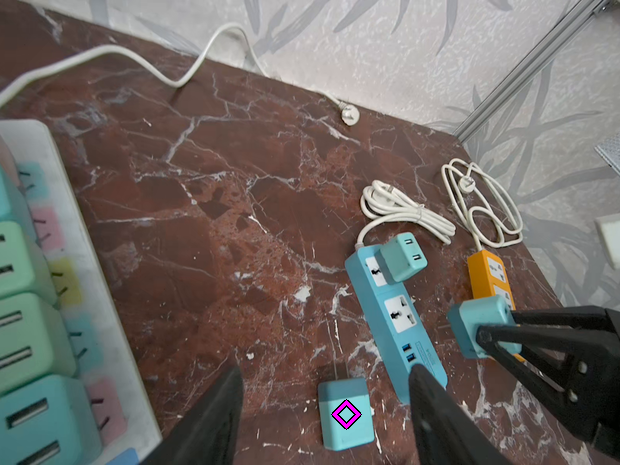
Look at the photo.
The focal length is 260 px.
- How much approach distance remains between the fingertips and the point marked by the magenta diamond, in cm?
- roughly 6.9 centimetres
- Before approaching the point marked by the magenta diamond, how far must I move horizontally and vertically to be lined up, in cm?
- 1.7 centimetres right, 14.1 centimetres down
